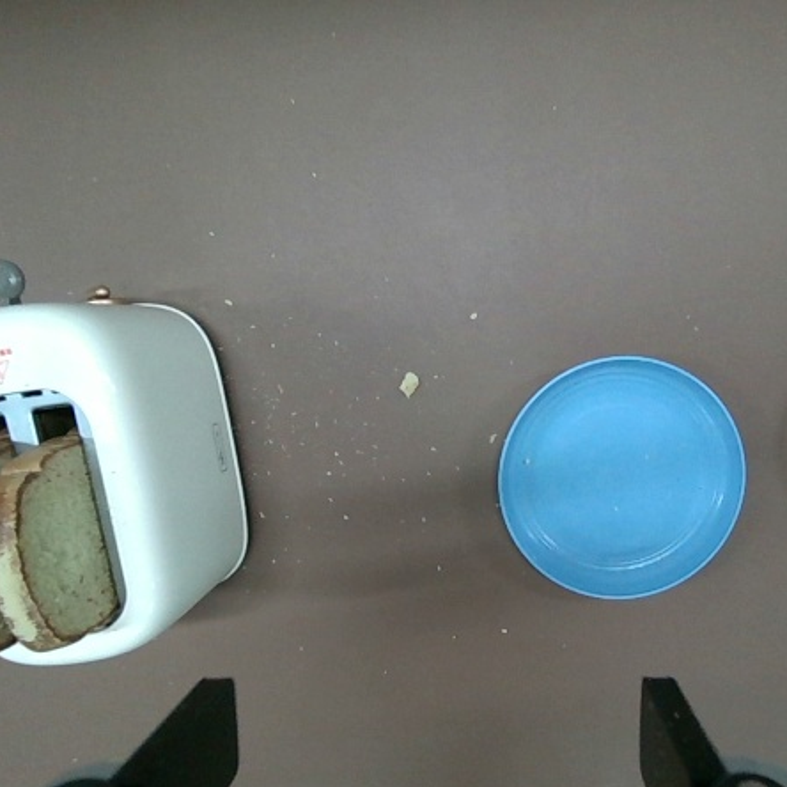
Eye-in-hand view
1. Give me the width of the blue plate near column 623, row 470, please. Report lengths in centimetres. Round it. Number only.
20
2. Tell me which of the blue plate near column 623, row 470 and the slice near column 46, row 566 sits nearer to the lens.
slice
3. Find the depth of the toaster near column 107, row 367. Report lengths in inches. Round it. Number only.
16
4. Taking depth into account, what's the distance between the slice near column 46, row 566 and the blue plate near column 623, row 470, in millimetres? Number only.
404
